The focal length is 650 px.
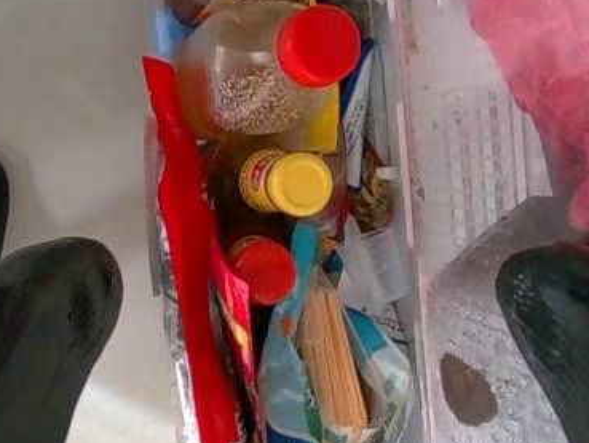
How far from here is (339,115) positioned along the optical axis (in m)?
0.39

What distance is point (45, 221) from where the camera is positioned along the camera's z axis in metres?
0.61

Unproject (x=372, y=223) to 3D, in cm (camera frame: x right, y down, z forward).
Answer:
(4.9, 0.1, 41.0)

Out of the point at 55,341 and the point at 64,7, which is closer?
the point at 55,341

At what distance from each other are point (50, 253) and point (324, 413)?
0.926 ft

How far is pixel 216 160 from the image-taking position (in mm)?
389

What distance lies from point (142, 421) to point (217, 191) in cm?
39.1

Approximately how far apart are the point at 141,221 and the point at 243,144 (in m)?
0.29

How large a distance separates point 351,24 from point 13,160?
1.400 feet

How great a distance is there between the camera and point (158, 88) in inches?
15.40

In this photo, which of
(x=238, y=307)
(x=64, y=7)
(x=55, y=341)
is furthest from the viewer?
(x=64, y=7)

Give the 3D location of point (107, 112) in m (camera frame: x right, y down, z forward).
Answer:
(-0.180, -0.104, 0.608)

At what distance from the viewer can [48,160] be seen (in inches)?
23.47

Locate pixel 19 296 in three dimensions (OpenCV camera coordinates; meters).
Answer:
(-0.032, 0.009, 0.073)

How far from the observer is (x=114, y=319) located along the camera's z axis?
0.10 meters

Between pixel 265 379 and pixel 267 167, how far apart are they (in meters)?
0.11

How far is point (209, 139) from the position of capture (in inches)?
15.24

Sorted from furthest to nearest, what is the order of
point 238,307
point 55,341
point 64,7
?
point 64,7, point 238,307, point 55,341

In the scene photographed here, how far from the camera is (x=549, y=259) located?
3.75 inches

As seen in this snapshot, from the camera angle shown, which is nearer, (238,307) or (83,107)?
(238,307)

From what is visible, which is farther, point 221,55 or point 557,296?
point 221,55

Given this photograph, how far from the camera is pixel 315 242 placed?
395 mm

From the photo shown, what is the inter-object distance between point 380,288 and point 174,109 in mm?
167
